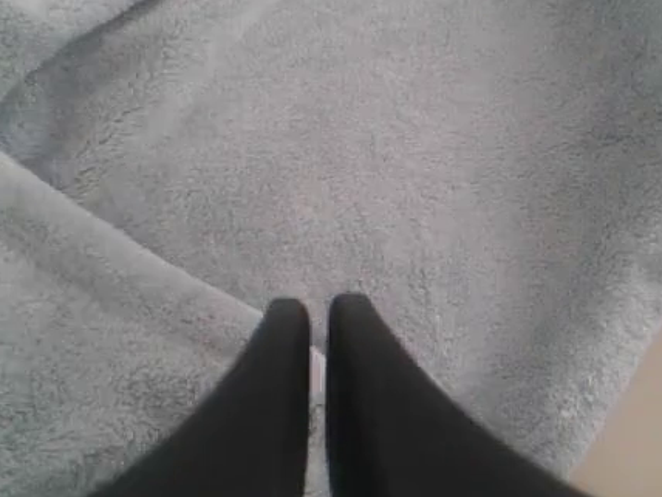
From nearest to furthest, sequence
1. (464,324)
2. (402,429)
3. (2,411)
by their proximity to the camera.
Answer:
(402,429)
(2,411)
(464,324)

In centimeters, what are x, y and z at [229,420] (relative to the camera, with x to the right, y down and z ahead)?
(-1.1, 1.8, 8.1)

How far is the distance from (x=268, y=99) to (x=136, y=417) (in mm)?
111

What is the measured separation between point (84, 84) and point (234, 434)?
7.32 inches

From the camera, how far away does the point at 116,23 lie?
0.240 metres

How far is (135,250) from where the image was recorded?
0.778 feet

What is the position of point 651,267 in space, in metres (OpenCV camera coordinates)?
(0.122, 0.007, 0.295)

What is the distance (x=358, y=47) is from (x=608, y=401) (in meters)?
0.157

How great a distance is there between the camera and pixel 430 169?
276mm

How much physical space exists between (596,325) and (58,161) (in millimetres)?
197

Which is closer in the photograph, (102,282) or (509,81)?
(102,282)

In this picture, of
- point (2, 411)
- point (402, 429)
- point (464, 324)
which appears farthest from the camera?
point (464, 324)

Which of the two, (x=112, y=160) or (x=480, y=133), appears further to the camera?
(x=480, y=133)

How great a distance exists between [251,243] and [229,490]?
0.190 m

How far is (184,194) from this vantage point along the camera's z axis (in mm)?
248

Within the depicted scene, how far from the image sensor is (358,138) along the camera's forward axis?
0.881 feet

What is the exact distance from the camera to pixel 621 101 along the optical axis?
299 mm

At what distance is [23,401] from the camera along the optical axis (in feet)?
0.742

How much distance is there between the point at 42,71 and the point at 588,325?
0.685 feet

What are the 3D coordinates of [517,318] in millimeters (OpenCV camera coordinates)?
(67, 25, 280)

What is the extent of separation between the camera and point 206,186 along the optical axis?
25.0cm

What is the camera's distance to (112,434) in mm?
229

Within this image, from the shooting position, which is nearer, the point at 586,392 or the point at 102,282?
the point at 102,282
